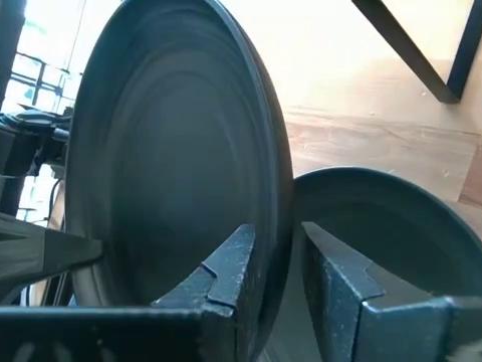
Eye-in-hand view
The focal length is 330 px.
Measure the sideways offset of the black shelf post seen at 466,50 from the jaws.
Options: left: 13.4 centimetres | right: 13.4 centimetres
right: 13.4 centimetres

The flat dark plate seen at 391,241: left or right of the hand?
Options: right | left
right

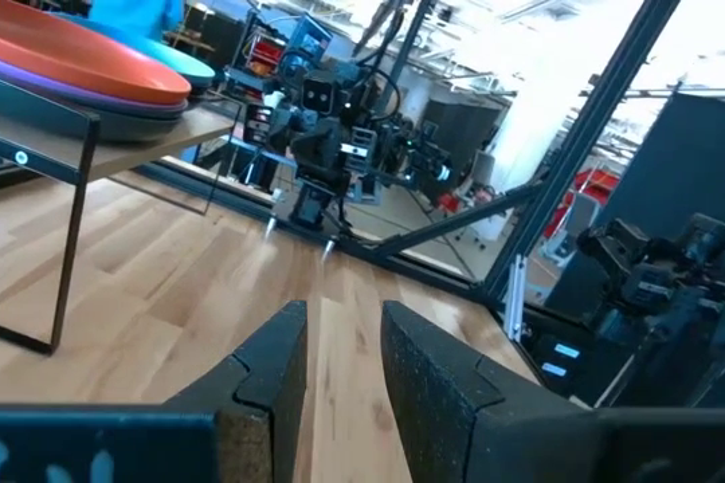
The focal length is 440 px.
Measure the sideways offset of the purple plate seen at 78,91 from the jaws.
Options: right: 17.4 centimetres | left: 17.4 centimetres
left: 17.4 centimetres

